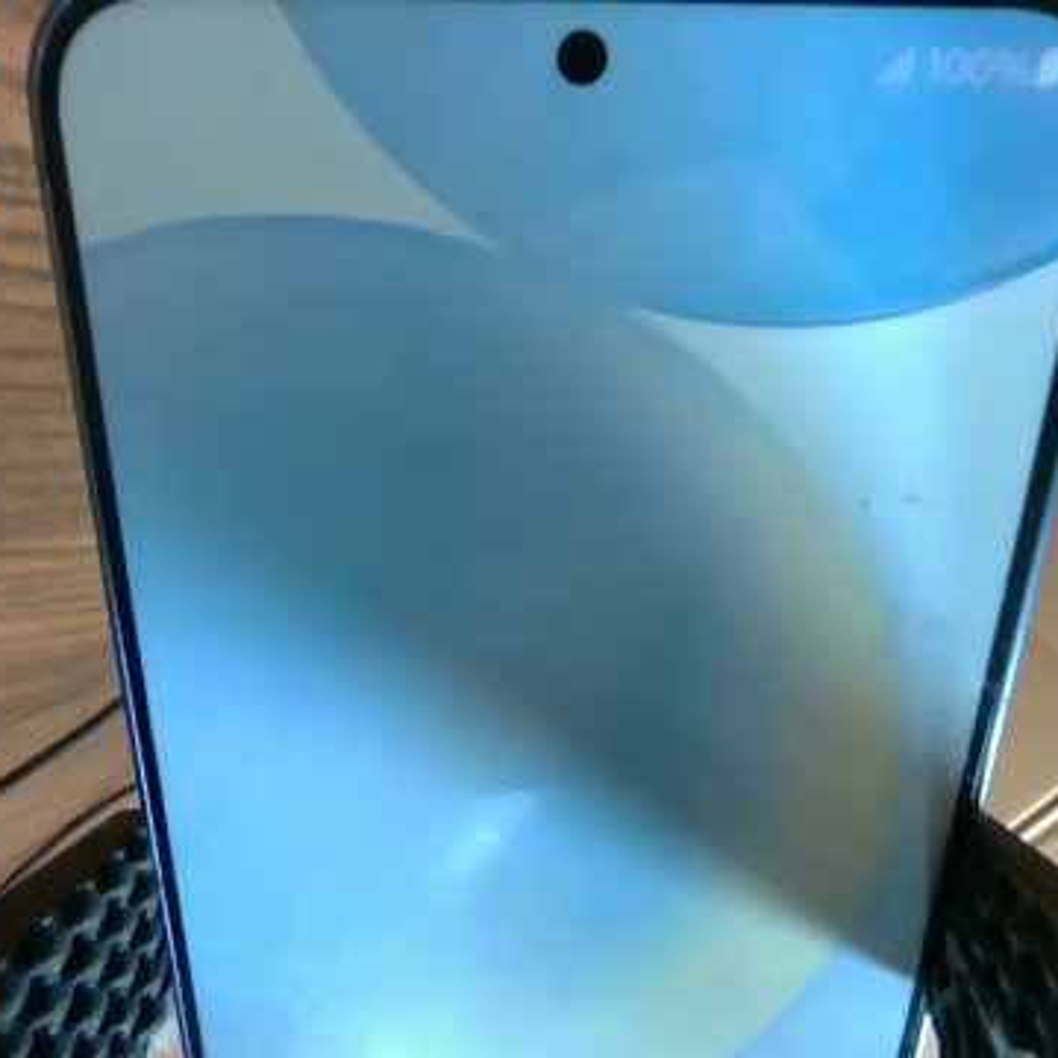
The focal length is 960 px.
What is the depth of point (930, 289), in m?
0.070
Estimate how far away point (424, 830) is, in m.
0.091
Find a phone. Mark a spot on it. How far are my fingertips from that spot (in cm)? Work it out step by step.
Where the fingertips would meet: at (516, 869), depth: about 9.5 cm
Phone: at (577, 295), depth: about 7.3 cm
Ahead = object depth - fingertip depth = 7.3 - 9.5 = -2.2 cm
Right of the fingertips: about 0.5 cm
Down from the fingertips: about -5.2 cm
Straight-line distance = sqrt(ahead^2 + right^2 + down^2) = sqrt((-2.2)^2 + 0.5^2 + (-5.2)^2) = 5.7 cm
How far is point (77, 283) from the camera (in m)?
0.073
